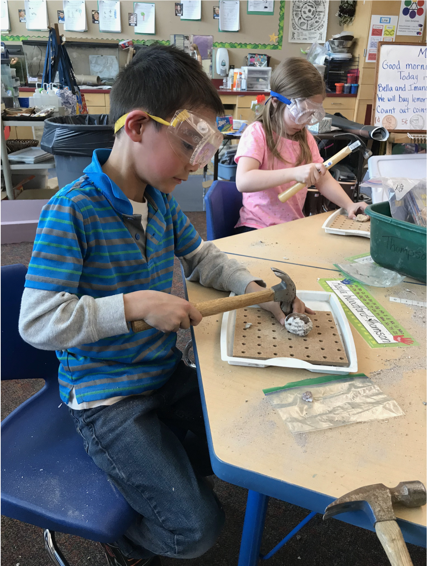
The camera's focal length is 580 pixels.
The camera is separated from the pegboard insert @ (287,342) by thirty-nine inches.
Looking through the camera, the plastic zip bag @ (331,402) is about thirty-five inches away.
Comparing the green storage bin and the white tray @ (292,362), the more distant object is the green storage bin.
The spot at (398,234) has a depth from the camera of forty-seven inches.
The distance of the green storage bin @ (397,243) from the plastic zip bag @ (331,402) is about nineteen inches.
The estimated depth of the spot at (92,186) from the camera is forty-two inches.
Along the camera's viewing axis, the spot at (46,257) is thirty-eight inches out.
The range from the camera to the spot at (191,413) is forty-seven inches.
